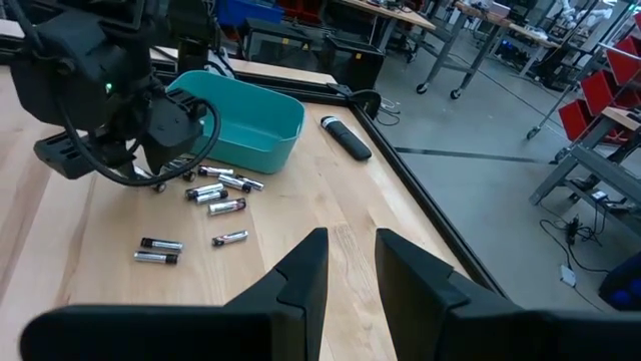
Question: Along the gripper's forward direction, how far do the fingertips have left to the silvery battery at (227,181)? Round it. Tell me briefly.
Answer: The silvery battery at (227,181): 34 centimetres.

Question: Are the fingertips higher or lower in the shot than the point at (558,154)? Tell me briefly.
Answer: In the shot, the fingertips appear lower than the point at (558,154).

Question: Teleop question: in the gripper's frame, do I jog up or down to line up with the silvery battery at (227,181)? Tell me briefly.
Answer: Shift down.

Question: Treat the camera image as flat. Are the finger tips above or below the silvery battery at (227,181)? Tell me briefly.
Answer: In the camera image, the finger tips are below the silvery battery at (227,181).

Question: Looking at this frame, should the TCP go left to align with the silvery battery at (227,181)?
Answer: yes

